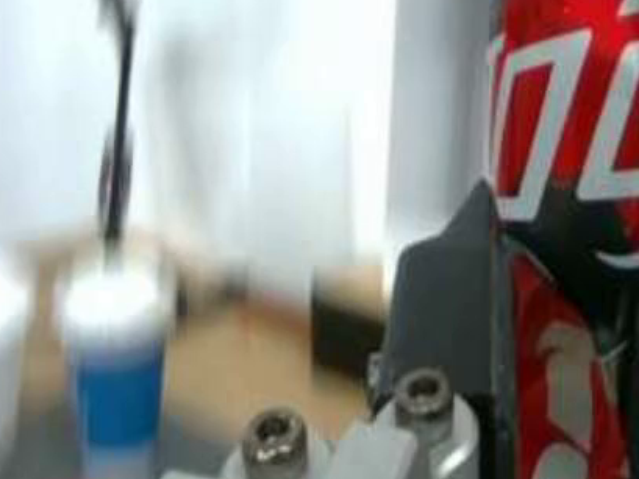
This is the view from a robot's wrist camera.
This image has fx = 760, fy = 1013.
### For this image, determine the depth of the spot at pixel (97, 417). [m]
0.638 m

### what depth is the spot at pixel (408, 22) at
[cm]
88.2 cm

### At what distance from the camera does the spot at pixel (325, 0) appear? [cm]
87.0 cm

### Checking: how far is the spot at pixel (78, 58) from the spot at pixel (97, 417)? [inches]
24.1 in

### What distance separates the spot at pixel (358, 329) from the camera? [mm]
783 mm

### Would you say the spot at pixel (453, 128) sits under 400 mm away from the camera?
No

